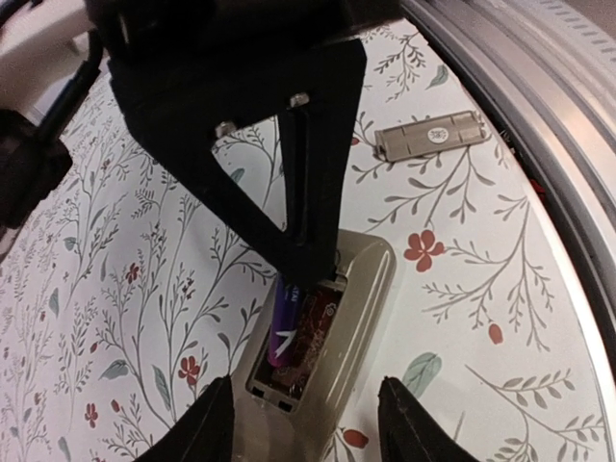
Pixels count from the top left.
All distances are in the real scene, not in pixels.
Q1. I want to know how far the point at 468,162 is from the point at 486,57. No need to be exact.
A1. 0.10 m

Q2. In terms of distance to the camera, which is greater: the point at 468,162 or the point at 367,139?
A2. The point at 367,139

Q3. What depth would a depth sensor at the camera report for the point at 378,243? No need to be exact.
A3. 0.13 m

